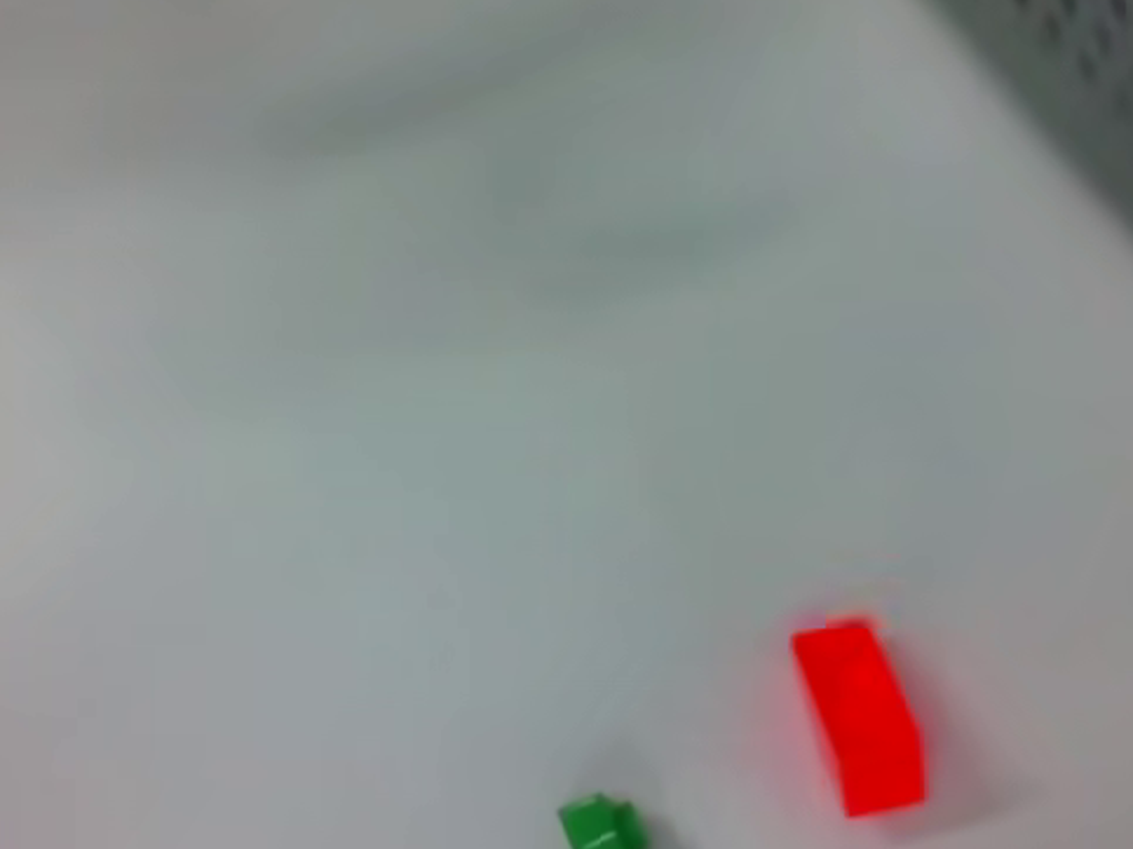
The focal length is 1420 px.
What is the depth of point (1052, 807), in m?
0.264
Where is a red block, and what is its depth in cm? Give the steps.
Pixel: (866, 721)
Endpoints: (834, 621), (894, 807)
Apparent size = √((894 - 834)² + (807 - 621)²) = 195 px
Real size ≈ 3.5 cm
Distance = focal length × real size / apparent size = 1420 × 3.5 / 195 = 25.5 cm
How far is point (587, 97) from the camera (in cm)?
31.6
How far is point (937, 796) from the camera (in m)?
0.267
